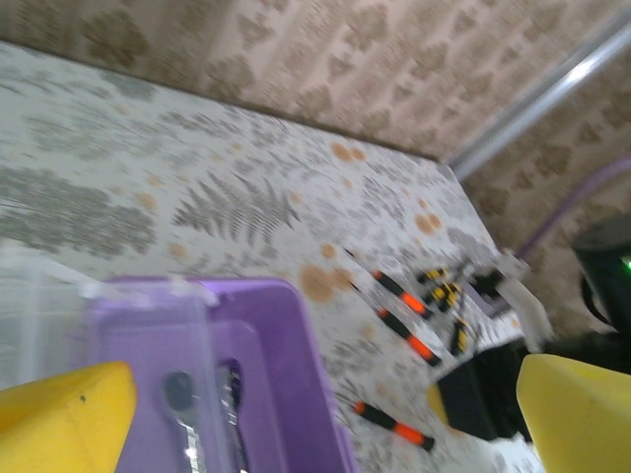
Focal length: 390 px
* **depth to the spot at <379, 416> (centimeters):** 36.9
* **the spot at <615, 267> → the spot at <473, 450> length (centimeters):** 30.4
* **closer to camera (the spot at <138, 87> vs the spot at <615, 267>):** spot at <615, 267>
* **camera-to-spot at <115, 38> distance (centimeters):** 42.8
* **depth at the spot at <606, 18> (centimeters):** 64.4
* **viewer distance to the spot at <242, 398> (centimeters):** 30.3
